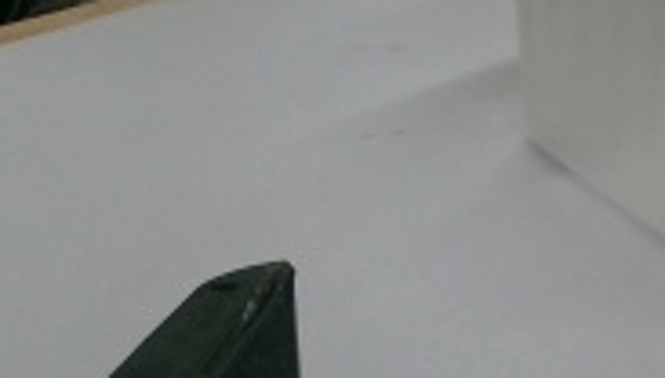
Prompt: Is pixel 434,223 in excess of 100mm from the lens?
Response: Yes.

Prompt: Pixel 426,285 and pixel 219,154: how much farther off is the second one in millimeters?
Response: 74

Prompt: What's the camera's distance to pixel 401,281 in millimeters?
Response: 259

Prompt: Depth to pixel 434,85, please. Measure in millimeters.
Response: 352

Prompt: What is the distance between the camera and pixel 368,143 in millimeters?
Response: 323

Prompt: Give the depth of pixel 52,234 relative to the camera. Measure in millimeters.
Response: 302

